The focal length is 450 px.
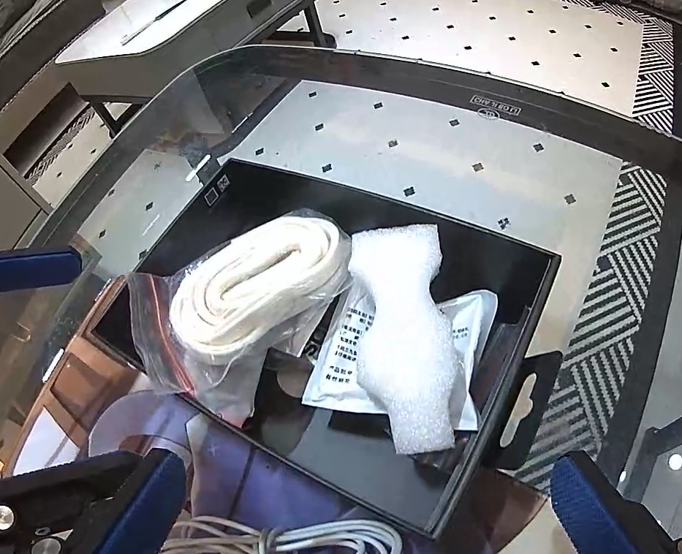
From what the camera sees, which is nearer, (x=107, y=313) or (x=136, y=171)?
(x=107, y=313)

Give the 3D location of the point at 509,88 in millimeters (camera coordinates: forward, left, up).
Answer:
(328, -134, 158)

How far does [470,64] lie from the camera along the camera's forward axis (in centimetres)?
104.2

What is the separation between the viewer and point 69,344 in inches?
11.09

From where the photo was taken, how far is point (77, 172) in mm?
1235

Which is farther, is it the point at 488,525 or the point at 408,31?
the point at 408,31

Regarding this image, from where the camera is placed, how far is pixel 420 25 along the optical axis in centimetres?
120.2

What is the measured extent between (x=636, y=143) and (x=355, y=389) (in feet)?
0.96

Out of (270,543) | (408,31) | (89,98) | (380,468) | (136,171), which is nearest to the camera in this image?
(270,543)

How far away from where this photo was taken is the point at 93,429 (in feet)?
0.79

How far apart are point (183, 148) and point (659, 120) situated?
3.372 ft

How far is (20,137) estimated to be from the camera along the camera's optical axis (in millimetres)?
1371

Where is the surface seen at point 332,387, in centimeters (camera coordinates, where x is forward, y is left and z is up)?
(18.5, 0.4, -4.6)

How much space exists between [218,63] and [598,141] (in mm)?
394

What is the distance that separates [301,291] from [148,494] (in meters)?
0.11

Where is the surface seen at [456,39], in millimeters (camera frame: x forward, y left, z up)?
(1127, -313, 690)

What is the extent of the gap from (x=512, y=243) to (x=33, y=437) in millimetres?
322

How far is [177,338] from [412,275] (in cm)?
10.0

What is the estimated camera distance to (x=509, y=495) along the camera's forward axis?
17.7 cm

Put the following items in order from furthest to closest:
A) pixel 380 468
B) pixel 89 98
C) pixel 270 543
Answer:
pixel 89 98 → pixel 380 468 → pixel 270 543

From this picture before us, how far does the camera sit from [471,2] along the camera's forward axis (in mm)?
1254

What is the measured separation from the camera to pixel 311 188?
211mm

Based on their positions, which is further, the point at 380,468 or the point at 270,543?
the point at 380,468
